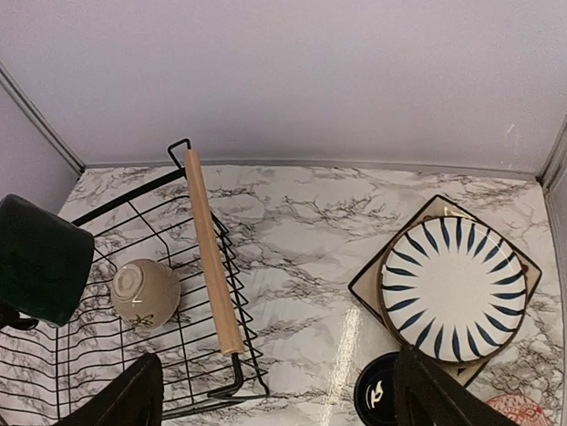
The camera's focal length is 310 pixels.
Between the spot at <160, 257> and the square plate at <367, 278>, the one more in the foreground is the square plate at <367, 278>.
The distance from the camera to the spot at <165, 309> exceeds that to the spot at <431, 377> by 35 centimeters.
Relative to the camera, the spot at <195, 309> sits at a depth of 46 centimeters.
